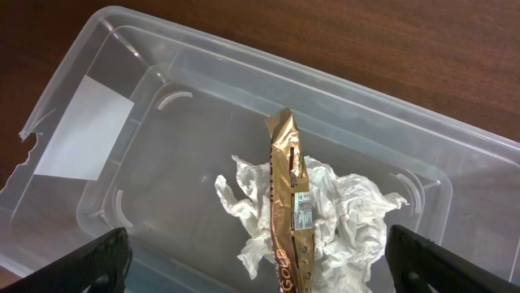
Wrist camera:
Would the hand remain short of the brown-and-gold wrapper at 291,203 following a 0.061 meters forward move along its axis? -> Yes.
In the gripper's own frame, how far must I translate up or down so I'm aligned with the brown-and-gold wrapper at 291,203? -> Shift 60 millimeters down.
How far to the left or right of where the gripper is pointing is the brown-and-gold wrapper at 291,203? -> 25 millimeters to the right, roughly.
